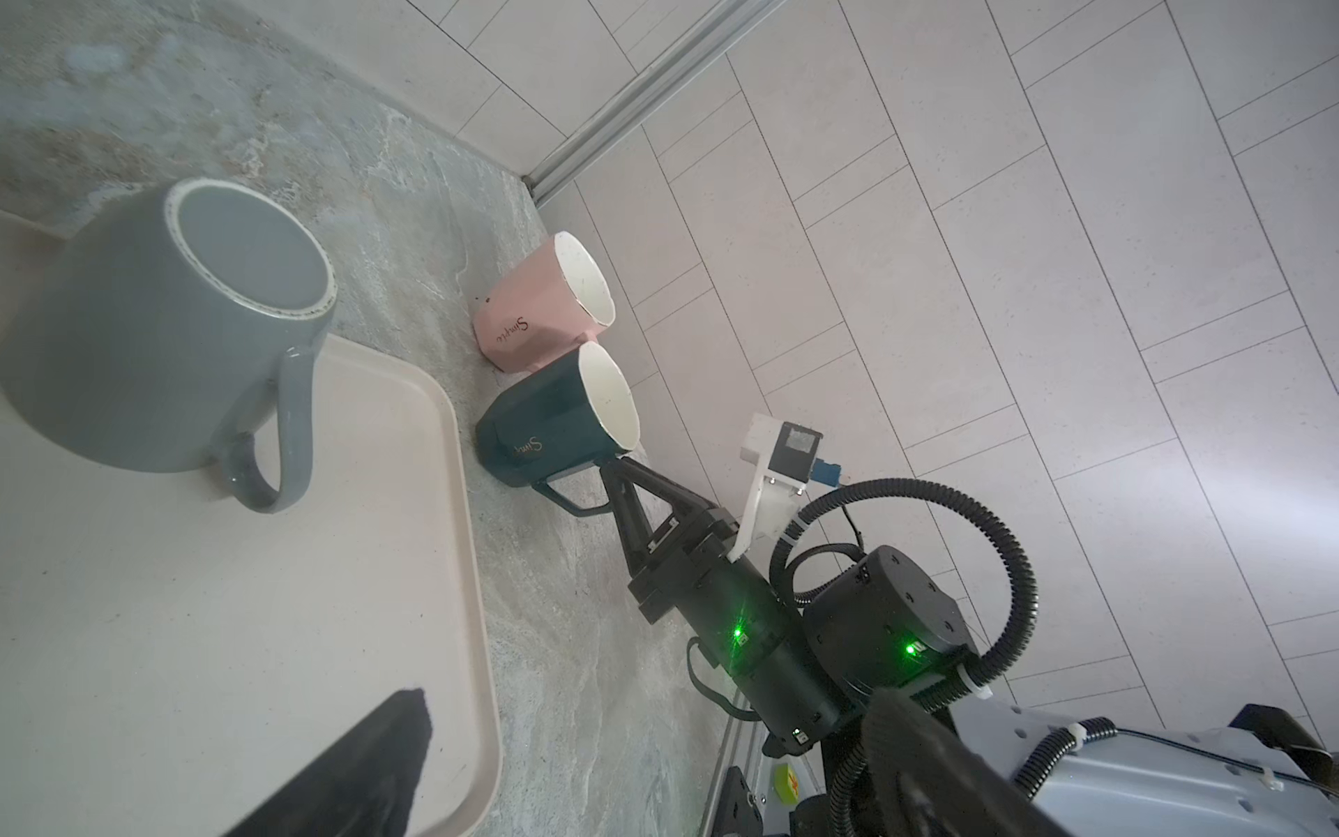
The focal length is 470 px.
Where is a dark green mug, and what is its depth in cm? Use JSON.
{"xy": [560, 423], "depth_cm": 32.3}
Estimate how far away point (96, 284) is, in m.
0.14
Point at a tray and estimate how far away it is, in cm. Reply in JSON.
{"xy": [211, 632], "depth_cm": 19.6}
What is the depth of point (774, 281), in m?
0.63
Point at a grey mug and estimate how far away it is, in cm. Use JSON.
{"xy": [160, 347], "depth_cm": 15.6}
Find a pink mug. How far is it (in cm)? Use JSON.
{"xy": [546, 309], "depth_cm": 37.9}
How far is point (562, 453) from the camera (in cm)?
33.9
